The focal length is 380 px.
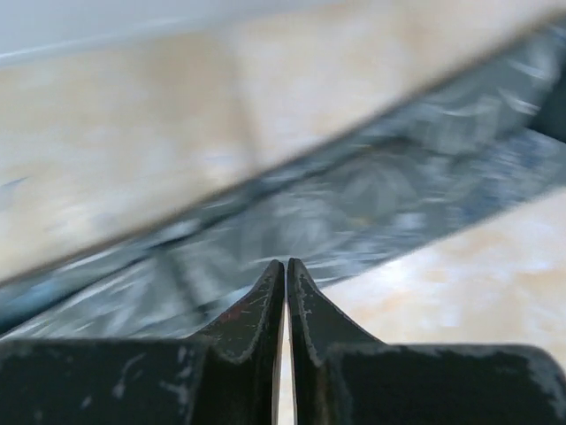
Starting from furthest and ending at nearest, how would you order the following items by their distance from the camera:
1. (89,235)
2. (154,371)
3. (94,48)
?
(89,235)
(94,48)
(154,371)

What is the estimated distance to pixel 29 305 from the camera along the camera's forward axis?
0.675 ft

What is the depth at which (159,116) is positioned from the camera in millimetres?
182

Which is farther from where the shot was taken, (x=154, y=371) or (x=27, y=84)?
(x=27, y=84)

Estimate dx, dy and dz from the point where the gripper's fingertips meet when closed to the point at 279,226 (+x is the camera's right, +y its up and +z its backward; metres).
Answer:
(-0.003, 0.015, -0.044)

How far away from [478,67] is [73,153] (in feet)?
0.644

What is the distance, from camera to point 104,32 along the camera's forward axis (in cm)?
17.2

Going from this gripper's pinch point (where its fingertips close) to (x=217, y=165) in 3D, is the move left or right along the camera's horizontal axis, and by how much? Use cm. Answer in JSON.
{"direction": "left", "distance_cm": 3.3}

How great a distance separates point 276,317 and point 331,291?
12.3cm

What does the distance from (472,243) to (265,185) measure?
0.114m

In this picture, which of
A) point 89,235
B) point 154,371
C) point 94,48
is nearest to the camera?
point 154,371

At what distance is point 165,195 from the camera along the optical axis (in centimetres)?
19.2

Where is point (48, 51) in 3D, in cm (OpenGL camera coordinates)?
(-10.5, 7.2, -17.4)

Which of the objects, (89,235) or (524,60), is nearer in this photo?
(524,60)

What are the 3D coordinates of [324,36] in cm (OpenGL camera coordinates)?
(1.9, 8.0, -17.3)

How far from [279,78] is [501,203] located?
0.422 ft

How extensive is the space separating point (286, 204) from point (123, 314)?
0.339 ft

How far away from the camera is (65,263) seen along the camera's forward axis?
0.202 metres

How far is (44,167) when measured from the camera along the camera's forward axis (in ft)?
0.617

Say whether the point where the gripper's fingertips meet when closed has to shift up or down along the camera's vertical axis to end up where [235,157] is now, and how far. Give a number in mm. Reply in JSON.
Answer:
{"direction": "up", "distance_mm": 48}

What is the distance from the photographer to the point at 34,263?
202 millimetres

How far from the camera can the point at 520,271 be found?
20.5 cm

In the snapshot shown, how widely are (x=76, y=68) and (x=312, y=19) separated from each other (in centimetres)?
10.9

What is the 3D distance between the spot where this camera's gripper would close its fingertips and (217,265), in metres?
0.062

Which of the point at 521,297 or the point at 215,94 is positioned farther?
the point at 521,297

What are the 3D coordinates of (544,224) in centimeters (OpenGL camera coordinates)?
(14.0, -0.6, -19.8)

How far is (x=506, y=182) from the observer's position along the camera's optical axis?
0.188 metres
